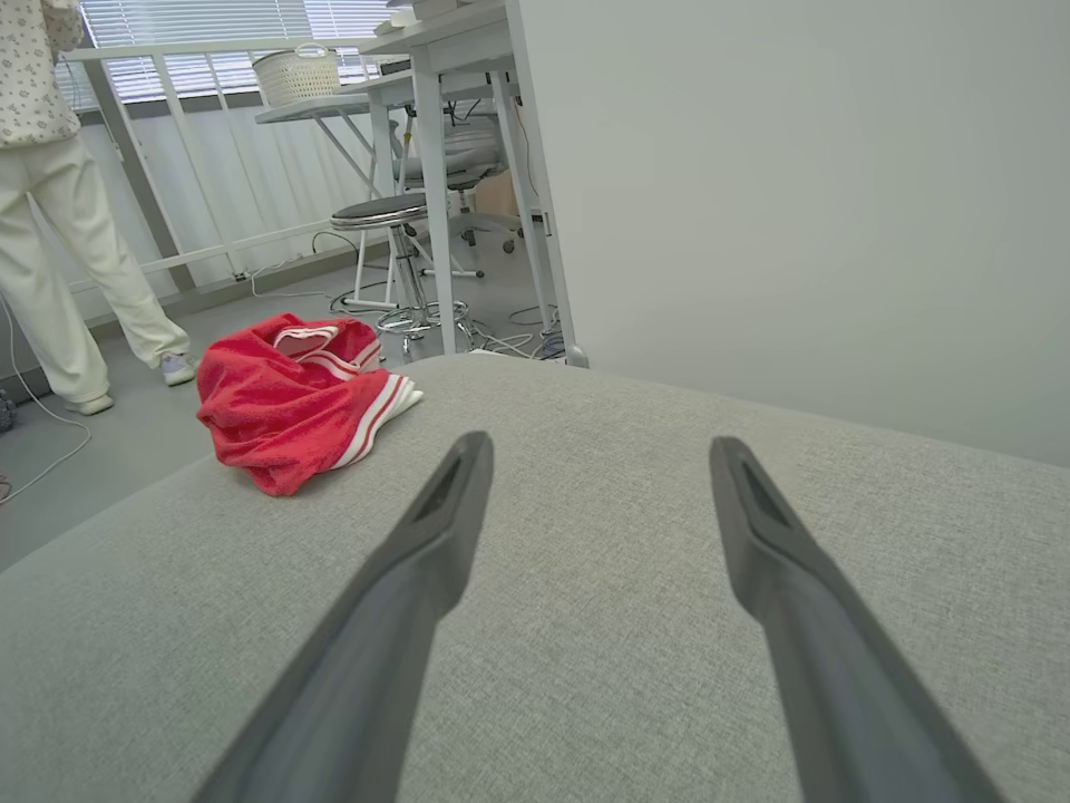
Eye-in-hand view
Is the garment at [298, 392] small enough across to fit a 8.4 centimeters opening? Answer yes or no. no
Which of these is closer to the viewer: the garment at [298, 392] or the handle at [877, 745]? Should be the handle.
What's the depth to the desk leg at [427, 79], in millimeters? It's about 1067 millimeters away.
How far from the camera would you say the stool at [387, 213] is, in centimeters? Approximately 136.9 centimeters.
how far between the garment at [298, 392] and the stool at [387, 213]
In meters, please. It comes to 1.100 meters.
